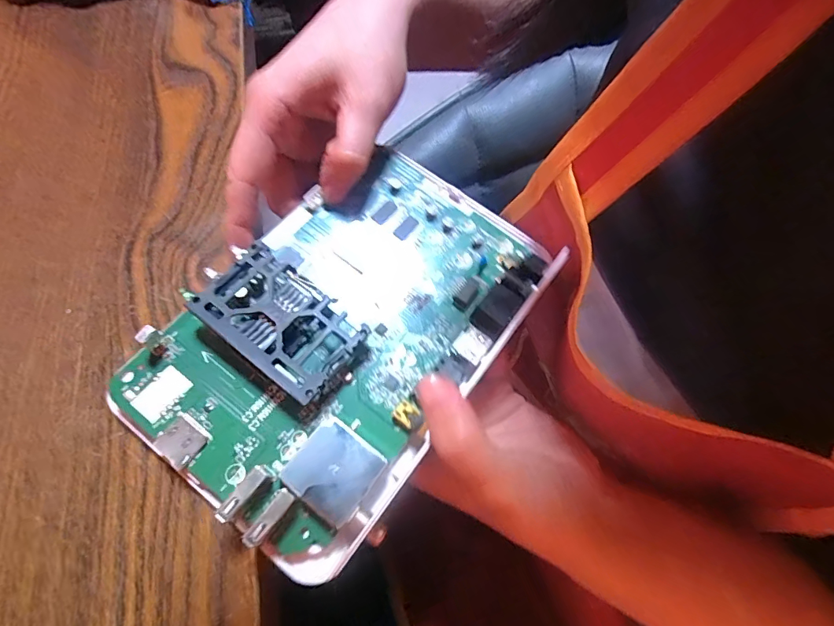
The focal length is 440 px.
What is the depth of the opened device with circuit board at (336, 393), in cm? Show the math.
Opposite edges: (458, 190), (220, 521)
Real size ≈ 17.3 cm
Size in the image = √((458 − 220)² + (521 − 190)²) = 408 px
Distance from the camera = focal length × real size / size in the image = 440 × 17.3 / 408 = 18.7 cm
